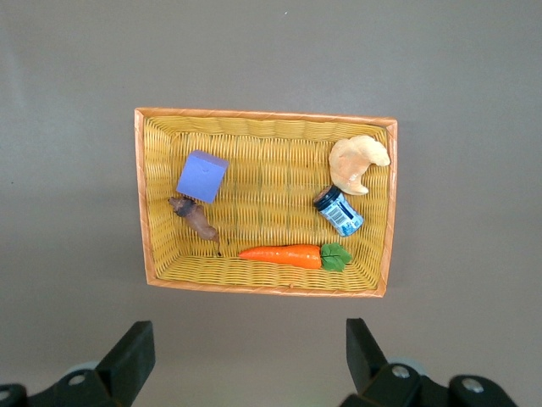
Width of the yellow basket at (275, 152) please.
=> 39.5 centimeters
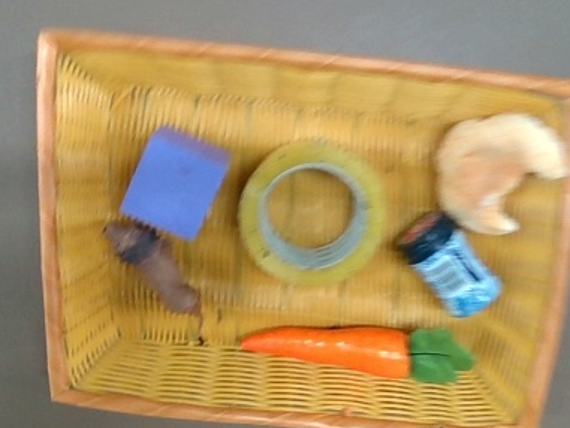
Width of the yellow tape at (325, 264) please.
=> 11.2 centimeters
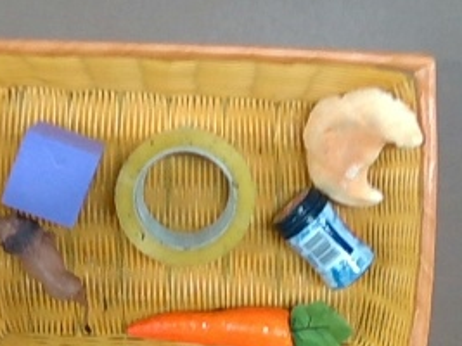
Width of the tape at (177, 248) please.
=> 11.4 centimeters
